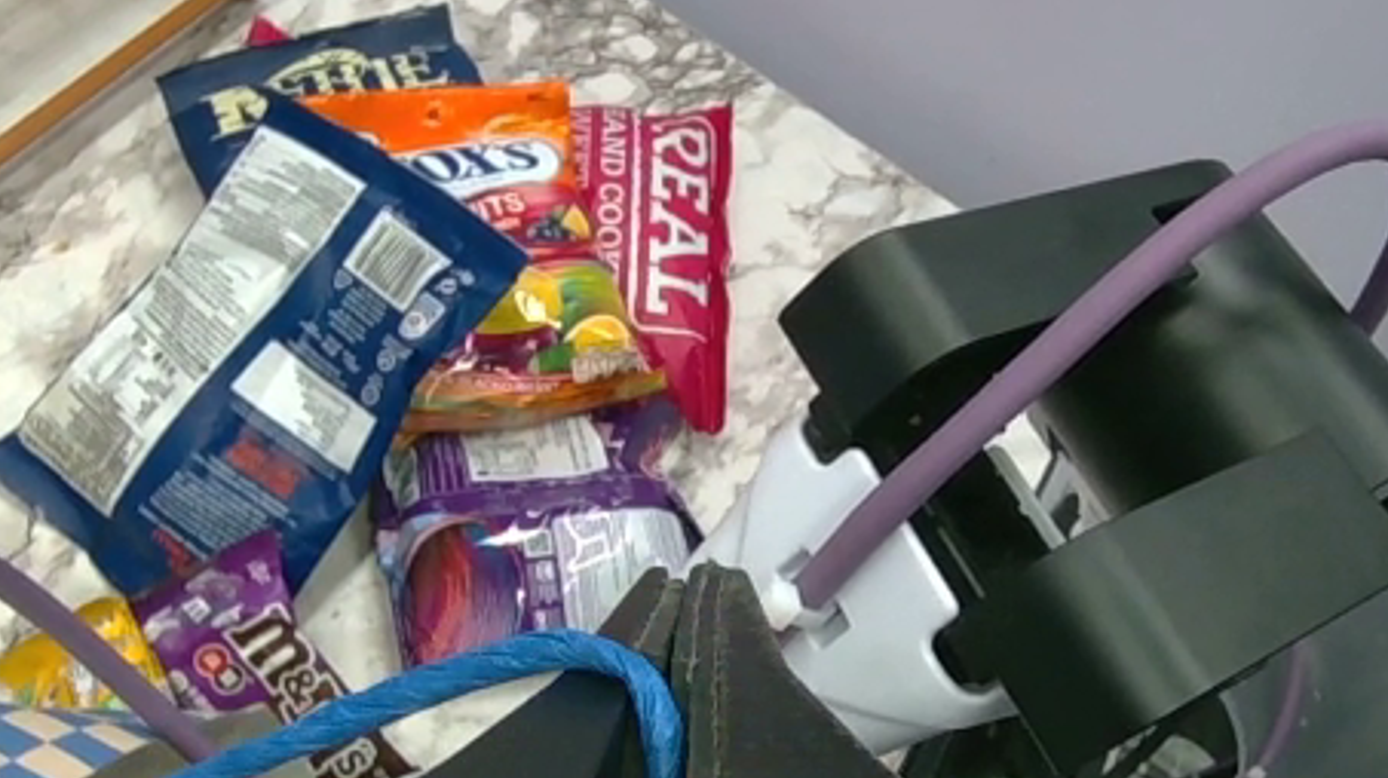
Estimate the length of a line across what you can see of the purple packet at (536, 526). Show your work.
Real span ≈ 12.7 cm
Endpoints: (381, 557), (679, 499)
Apparent span = √((679 - 381)² + (557 - 499)²) = 304 px
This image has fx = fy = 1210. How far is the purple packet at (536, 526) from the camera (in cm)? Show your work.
Distance from the camera = focal length × real span / apparent span = 1210 × 12.7 / 304 = 50.5 cm
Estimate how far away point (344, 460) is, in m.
0.46
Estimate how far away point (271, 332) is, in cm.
46.4
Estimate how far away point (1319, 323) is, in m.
0.22
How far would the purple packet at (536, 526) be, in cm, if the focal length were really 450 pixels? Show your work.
Distance from the camera = focal length × real span / apparent span = 450 × 12.7 / 304 = 18.8 cm
